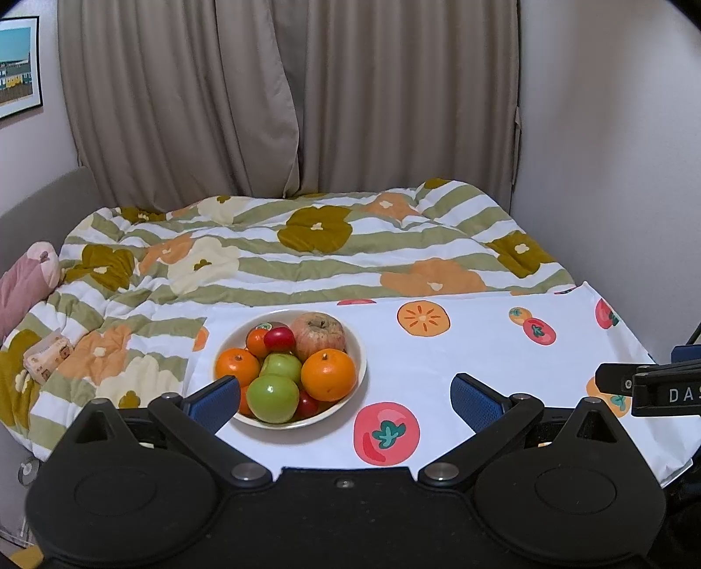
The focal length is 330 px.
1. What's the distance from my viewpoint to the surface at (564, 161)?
97.2 cm.
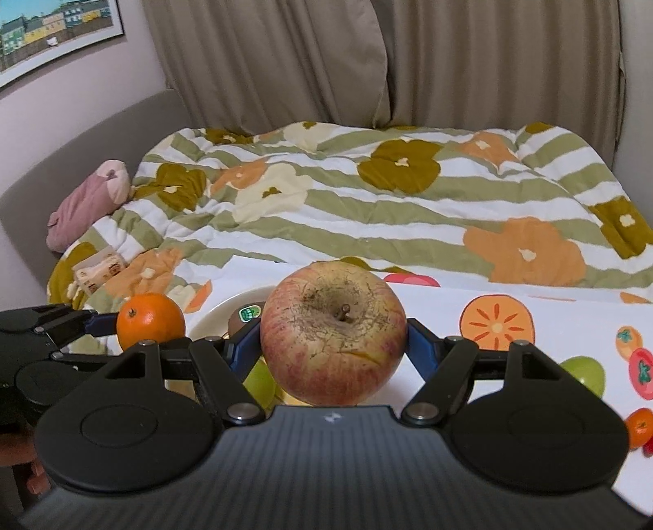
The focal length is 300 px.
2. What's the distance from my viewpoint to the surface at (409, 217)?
70.6 cm.
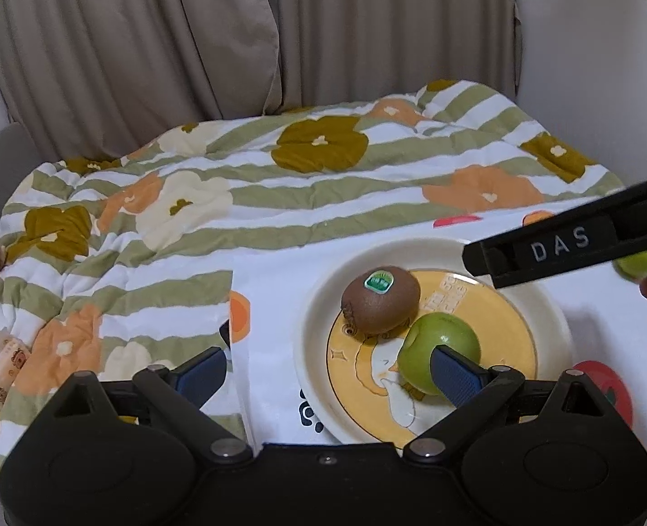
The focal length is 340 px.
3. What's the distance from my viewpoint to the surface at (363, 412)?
20.5 cm.
